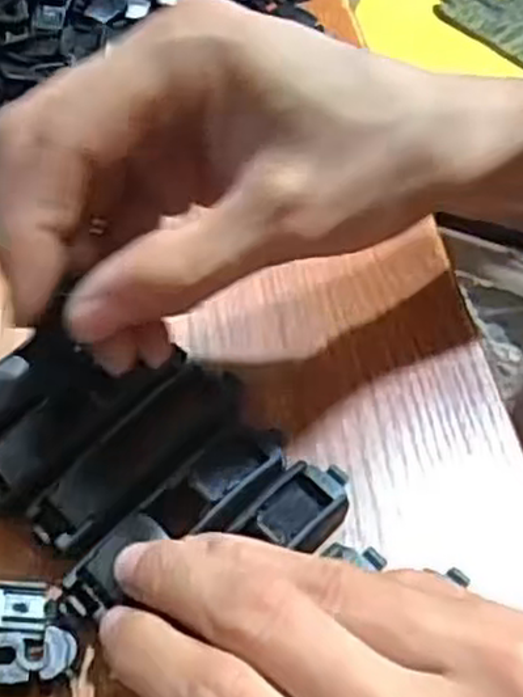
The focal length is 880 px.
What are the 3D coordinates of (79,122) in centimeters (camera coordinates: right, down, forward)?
(-3.8, -4.8, 17.7)

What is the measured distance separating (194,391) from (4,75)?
15.1cm

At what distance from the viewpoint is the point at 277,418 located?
25.6 cm

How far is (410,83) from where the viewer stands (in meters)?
0.200

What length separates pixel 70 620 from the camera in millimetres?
203

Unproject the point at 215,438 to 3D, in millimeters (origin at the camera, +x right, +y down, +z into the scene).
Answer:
(-13, 23, 242)

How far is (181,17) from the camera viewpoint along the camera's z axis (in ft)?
0.581

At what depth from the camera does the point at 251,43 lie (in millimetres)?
179

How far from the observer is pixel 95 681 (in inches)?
8.22

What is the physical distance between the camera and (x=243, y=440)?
0.244 meters

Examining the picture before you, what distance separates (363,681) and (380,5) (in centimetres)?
77.9

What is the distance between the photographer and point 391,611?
0.172 meters

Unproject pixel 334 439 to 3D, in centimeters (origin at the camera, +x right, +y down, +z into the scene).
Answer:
(2.0, 2.5, 26.2)

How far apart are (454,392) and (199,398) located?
83mm

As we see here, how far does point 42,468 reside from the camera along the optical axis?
221mm
